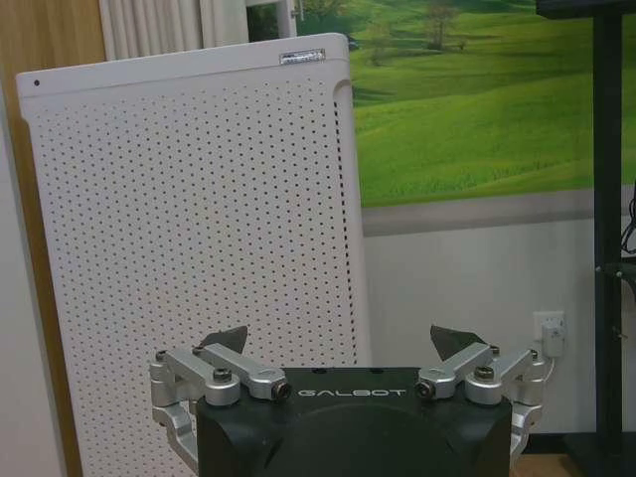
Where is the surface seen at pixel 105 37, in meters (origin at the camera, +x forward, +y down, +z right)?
(0.963, -0.519, -0.534)

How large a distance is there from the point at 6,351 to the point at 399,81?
108.6cm

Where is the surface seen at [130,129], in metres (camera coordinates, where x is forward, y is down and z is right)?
(0.632, -0.189, -0.308)

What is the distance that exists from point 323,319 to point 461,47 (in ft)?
2.802

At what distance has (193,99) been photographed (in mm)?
617

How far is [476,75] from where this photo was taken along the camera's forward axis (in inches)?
41.06

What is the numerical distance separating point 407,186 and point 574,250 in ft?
1.620

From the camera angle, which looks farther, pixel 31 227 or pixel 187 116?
pixel 31 227

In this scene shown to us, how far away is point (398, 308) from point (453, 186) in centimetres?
38.1

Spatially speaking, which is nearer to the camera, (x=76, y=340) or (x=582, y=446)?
(x=76, y=340)

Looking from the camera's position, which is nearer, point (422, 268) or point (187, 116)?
point (187, 116)

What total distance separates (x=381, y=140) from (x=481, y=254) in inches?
16.84

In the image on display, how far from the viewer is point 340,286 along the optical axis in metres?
0.623

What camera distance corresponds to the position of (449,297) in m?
1.123

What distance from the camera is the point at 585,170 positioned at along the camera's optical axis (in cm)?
104.6

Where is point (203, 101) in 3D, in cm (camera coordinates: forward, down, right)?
(61.6, -22.8, -18.5)

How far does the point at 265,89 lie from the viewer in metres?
0.606

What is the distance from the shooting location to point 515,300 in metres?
1.105

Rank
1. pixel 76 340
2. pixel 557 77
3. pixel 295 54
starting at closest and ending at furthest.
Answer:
1. pixel 295 54
2. pixel 76 340
3. pixel 557 77

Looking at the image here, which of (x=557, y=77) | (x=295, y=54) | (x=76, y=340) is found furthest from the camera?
(x=557, y=77)

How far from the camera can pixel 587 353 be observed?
1103mm

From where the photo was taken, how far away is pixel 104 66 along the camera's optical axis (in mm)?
622

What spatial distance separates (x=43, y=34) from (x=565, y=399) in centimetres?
157.8
